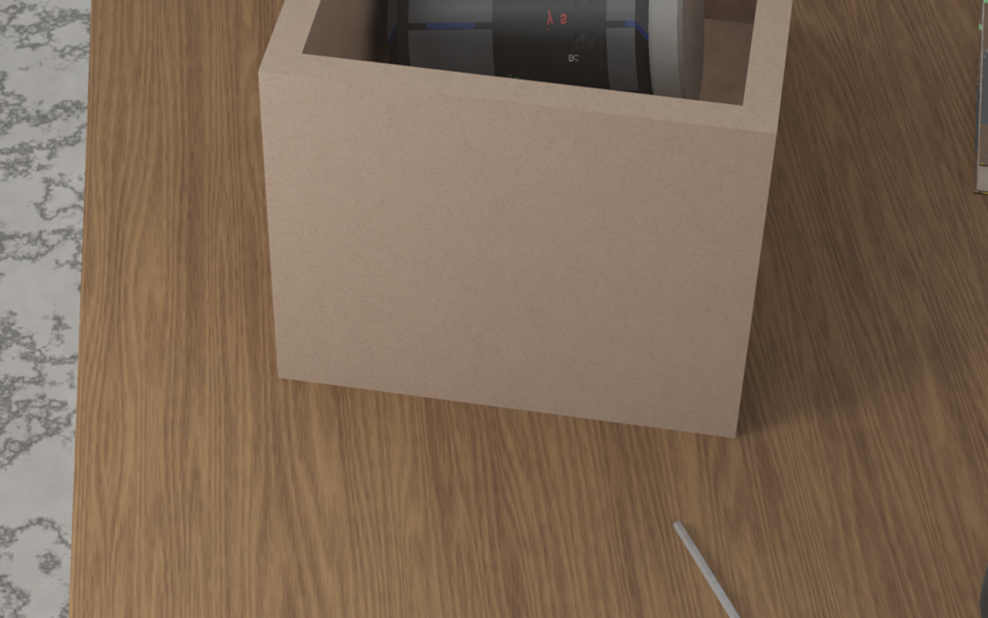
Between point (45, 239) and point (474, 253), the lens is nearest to point (474, 253).
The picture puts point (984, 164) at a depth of 43.4 inches.
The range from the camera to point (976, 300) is 41.9 inches.
